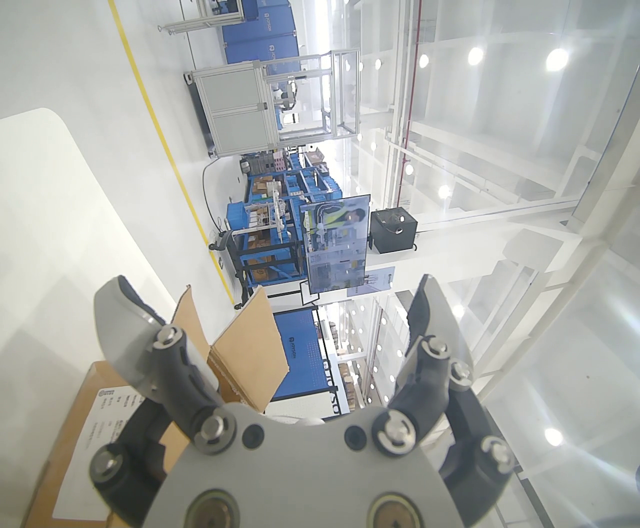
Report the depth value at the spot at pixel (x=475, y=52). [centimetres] 485.2cm
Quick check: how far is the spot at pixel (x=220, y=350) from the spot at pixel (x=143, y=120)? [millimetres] 2040mm
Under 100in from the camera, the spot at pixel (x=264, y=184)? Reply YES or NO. NO
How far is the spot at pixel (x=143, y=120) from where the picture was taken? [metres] 1.640m
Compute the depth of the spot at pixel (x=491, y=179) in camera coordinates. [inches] 232.2in
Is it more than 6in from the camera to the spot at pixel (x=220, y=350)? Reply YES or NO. YES
